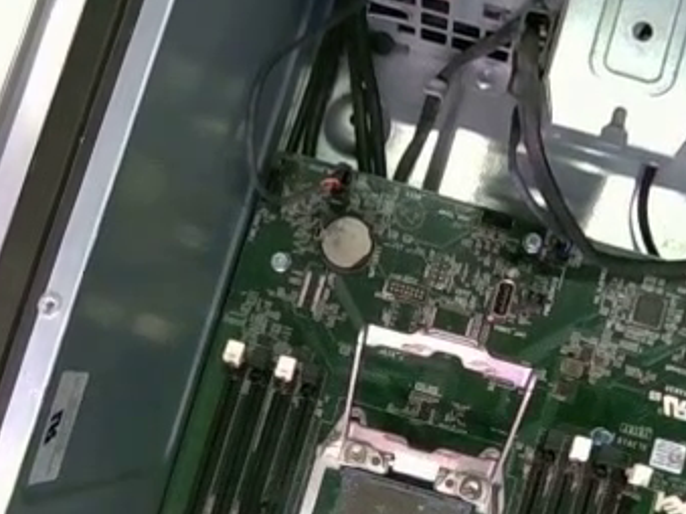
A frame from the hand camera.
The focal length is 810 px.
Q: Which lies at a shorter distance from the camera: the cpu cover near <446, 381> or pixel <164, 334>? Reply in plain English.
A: Looks like pixel <164, 334>.
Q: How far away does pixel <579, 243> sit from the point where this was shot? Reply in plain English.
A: About 29.0 centimeters.
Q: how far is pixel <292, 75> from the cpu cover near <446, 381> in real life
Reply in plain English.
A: The distance is about 14.0 centimeters.
